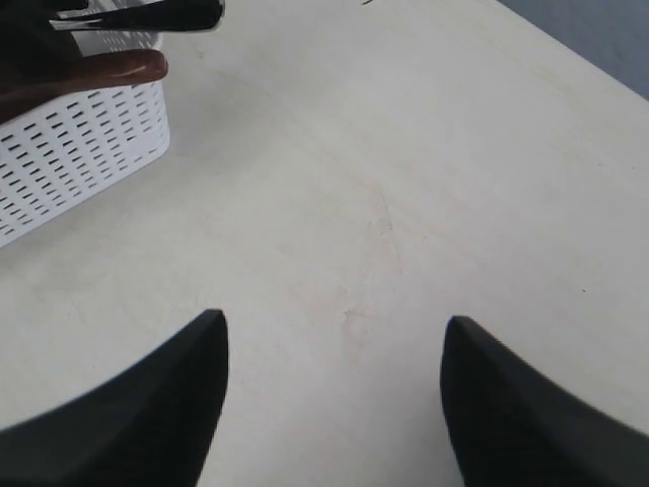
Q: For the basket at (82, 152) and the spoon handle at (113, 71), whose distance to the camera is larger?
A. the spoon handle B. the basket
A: B
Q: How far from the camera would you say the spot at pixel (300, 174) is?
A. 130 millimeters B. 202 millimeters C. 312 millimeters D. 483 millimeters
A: C
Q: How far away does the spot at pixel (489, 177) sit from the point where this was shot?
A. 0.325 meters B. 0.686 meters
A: A
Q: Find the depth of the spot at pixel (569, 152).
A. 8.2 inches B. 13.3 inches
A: B
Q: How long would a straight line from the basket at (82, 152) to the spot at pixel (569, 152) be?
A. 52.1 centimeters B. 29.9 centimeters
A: B
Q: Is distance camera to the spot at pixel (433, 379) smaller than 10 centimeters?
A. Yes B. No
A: B
